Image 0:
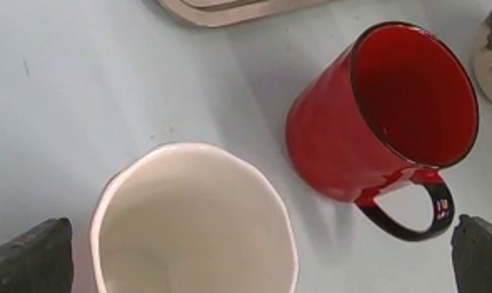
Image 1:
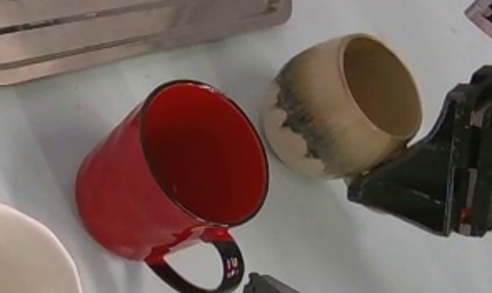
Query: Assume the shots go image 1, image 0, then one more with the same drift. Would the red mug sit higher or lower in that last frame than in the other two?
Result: Higher
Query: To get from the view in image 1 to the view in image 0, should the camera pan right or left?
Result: Left
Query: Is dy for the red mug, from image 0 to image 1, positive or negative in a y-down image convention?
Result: Positive
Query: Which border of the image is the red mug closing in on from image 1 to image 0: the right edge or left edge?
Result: Right edge
